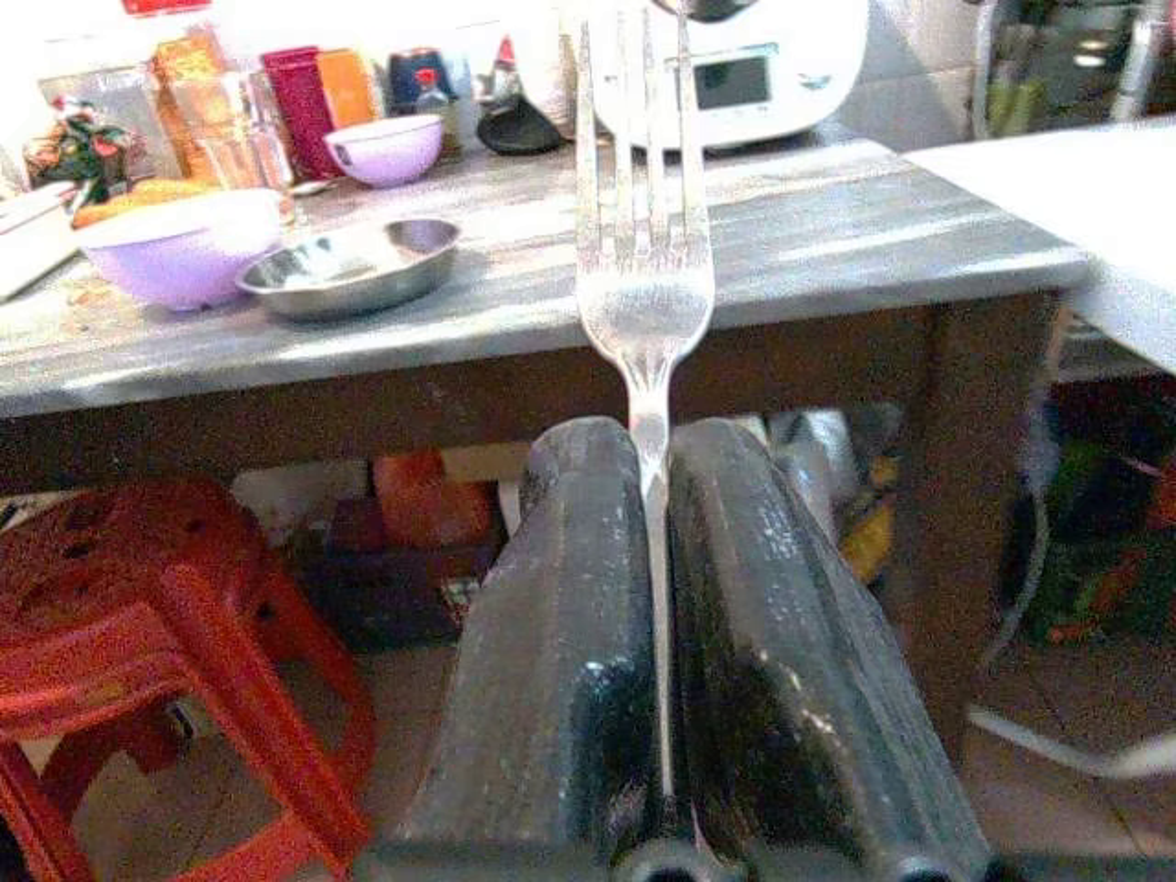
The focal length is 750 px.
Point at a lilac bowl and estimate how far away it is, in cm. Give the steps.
Position in the image: (394, 151)
Opposite edges: (336, 161), (440, 144)
Size in the image = sqrt((440 - 336)^2 + (161 - 144)^2) = 105 px
True size: about 12.0 cm
Distance = focal length * true size / size in the image = 750 * 12.0 / 105 = 85.7 cm
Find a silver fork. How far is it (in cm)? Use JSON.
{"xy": [644, 285], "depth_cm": 12.4}
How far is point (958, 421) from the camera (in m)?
0.470
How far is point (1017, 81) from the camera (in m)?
0.834
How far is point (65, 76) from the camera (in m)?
0.952
